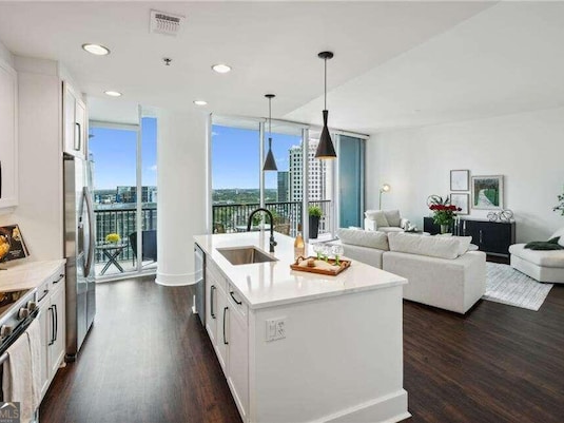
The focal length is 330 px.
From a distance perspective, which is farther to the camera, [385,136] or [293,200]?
[385,136]

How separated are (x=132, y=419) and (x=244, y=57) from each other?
2.76 m

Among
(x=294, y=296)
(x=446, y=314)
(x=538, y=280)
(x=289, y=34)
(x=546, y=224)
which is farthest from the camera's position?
(x=546, y=224)

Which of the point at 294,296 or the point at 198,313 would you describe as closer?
the point at 294,296

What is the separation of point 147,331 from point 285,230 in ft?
13.2

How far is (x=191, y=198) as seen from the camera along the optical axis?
202 inches

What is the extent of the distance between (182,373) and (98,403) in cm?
58

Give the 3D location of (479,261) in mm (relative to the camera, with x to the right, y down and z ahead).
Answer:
(2392, 600, 3944)

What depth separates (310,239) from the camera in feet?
26.4

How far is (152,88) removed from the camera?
144 inches

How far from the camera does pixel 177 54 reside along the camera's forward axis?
2737mm

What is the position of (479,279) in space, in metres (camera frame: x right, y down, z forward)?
(2.42, 0.83, 3.99)

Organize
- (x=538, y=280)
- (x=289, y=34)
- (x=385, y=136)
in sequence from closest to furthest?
(x=289, y=34) → (x=538, y=280) → (x=385, y=136)

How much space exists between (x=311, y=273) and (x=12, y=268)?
2225 millimetres

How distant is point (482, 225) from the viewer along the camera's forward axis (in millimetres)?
6670

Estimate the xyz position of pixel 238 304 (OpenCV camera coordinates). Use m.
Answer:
(-0.26, 0.56, 2.02)

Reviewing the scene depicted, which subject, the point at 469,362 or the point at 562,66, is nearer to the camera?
the point at 469,362

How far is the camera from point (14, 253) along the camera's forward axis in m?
2.66

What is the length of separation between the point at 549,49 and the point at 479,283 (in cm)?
272

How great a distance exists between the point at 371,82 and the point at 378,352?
398 cm

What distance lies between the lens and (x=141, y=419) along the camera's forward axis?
7.05 feet

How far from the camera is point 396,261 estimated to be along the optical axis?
13.6 feet

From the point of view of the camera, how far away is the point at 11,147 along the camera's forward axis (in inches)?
103
